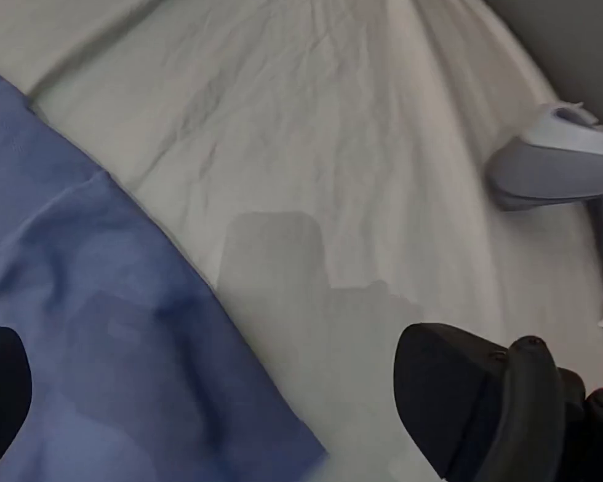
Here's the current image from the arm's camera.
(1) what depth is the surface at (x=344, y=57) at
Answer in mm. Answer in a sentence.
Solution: The camera sees the surface at (x=344, y=57) at a depth of 244 mm.
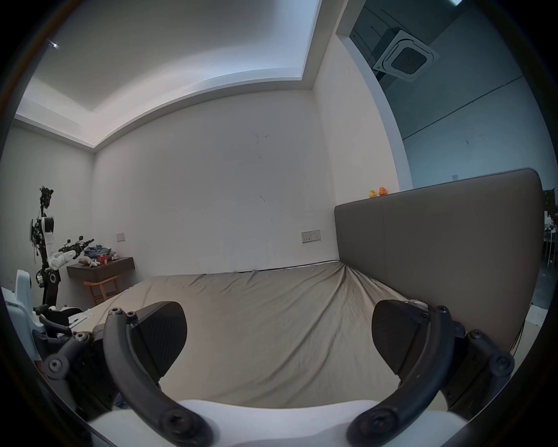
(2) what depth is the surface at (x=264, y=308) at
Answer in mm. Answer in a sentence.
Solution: The camera sees the surface at (x=264, y=308) at a depth of 797 mm.
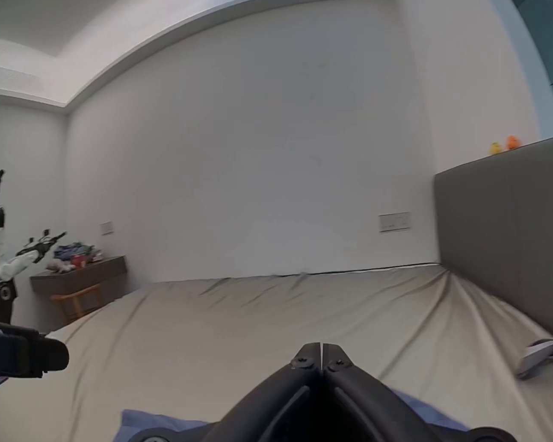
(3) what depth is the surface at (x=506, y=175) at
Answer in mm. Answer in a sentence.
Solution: The camera sees the surface at (x=506, y=175) at a depth of 473 mm.
